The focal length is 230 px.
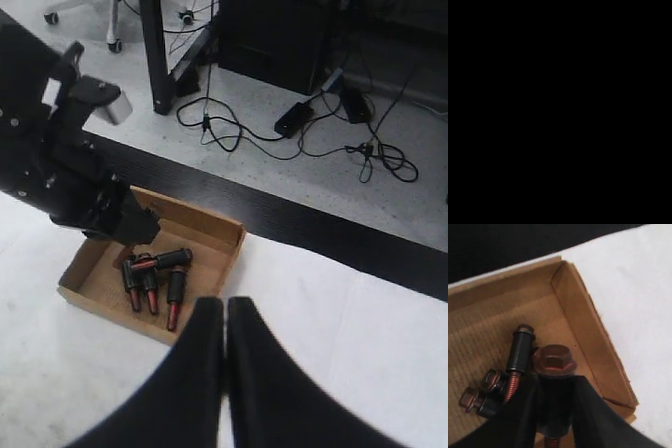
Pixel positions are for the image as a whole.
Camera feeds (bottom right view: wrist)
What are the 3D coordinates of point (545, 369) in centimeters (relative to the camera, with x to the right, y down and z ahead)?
(-0.6, 1.5, 10.4)

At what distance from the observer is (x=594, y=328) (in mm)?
219

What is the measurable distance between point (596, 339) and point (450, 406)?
0.466 feet

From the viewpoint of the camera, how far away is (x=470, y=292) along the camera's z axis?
189 mm

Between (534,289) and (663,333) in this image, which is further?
(663,333)

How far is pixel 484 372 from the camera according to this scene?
21.3 centimetres

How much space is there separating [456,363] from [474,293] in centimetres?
6.5

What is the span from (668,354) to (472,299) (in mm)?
263

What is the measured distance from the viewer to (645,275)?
33.0cm

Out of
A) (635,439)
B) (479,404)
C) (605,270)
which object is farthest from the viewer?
(605,270)

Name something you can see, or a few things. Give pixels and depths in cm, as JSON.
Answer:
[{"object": "box", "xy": [588, 326], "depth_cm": 22.4}]

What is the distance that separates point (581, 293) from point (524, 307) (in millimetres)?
64

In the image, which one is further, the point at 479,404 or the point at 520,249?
the point at 520,249

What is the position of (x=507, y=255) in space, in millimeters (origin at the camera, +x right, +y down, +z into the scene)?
(-57, -87, 245)

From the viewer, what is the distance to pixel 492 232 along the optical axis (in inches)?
9.54

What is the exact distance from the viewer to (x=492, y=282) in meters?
0.193

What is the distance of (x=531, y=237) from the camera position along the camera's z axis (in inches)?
10.31

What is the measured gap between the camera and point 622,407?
0.223m
